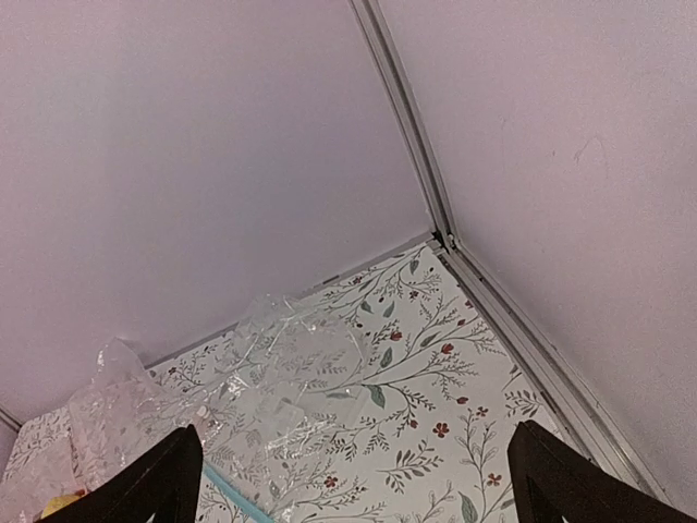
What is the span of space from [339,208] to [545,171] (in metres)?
0.351

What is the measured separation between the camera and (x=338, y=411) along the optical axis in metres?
0.413

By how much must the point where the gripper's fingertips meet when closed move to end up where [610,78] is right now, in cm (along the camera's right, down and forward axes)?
(16.0, -16.4, 7.9)

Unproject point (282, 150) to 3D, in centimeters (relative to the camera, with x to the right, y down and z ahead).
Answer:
(-9.9, -15.9, 52.3)

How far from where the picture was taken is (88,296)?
560mm

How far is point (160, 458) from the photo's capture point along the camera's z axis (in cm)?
7.3

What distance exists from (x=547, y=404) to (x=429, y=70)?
1.294 feet

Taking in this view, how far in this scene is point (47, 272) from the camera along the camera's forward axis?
51.8 cm

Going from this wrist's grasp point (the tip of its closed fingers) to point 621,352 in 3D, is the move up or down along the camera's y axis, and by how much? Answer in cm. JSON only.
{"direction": "down", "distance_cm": 3.3}

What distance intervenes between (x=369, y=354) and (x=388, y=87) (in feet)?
1.224

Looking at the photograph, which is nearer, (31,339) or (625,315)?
(625,315)

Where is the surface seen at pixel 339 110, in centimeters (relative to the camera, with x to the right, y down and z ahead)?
(-1.6, -21.7, 51.2)

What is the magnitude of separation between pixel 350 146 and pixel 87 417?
0.725 metres

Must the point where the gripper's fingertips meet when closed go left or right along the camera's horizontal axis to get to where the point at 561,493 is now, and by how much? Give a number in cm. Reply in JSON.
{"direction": "right", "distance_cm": 4.7}

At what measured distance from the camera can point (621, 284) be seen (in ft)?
0.812

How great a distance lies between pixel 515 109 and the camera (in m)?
0.289

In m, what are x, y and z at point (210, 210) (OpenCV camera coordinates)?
(-0.214, -0.075, 0.542)

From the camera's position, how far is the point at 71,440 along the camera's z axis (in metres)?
0.537

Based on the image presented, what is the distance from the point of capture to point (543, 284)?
37.7 centimetres

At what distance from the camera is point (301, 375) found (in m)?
0.482

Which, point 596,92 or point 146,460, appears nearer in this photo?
point 146,460

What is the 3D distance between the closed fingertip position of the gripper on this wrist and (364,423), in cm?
32.2

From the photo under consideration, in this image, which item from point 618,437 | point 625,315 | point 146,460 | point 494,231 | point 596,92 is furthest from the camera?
point 494,231

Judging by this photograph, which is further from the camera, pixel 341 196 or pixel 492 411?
pixel 341 196

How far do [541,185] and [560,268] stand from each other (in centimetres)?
8.8

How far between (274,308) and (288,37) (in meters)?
0.429

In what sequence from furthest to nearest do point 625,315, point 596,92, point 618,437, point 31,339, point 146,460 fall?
1. point 31,339
2. point 618,437
3. point 625,315
4. point 596,92
5. point 146,460
